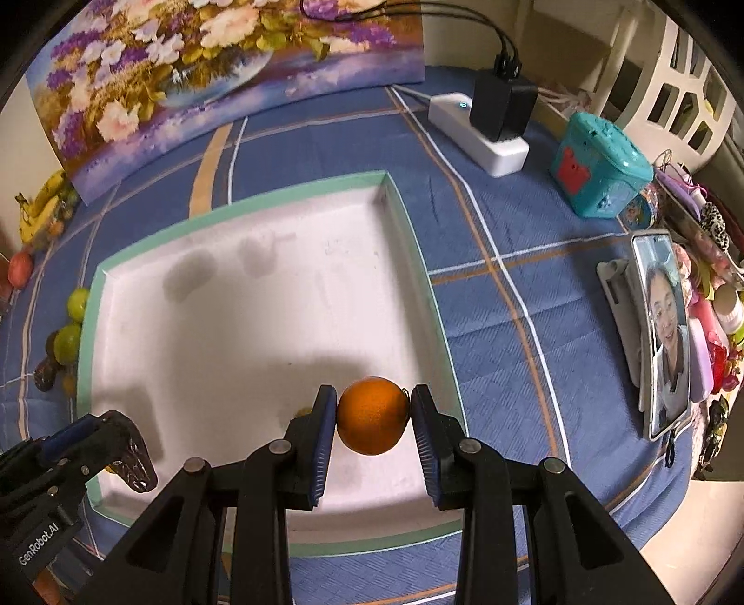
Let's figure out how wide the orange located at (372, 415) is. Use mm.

around 30 millimetres

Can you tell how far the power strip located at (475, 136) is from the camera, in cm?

around 20.9 centimetres

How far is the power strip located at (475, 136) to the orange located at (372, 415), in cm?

around 24.7 centimetres

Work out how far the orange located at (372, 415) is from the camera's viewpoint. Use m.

around 0.110 metres

